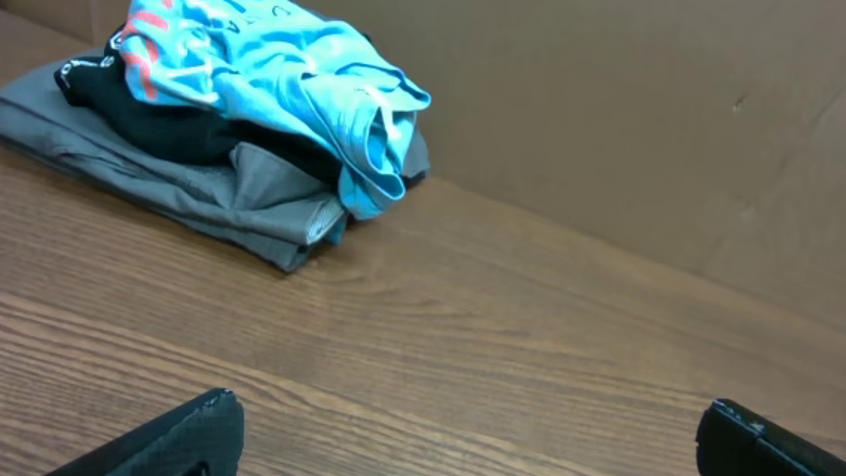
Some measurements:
**sideways offset the grey garment at (250, 201) vs gripper
(in centimetres)**
15.8cm to the left

**Guess how far the grey garment at (250, 201) is from the lens. (in centimetres)**
34.0cm

